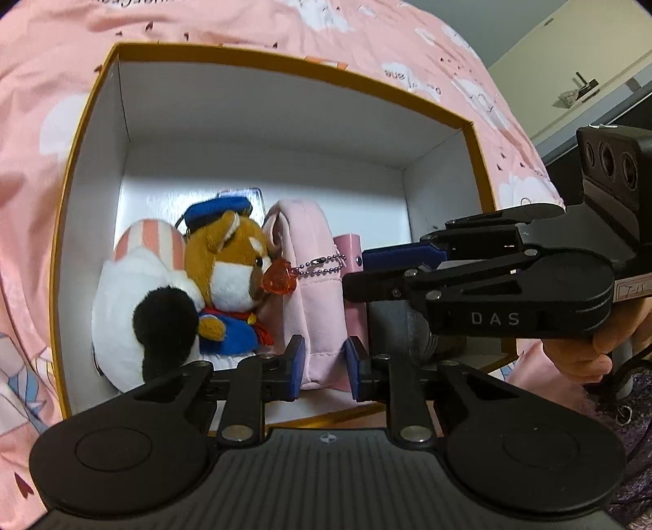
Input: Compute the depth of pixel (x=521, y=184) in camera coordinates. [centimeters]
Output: 42.5
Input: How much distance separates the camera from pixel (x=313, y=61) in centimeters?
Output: 17.1
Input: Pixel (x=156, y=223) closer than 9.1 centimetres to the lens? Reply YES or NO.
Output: NO
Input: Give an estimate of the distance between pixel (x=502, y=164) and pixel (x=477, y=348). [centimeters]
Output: 33.3
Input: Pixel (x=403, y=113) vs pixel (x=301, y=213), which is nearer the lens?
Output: pixel (x=301, y=213)
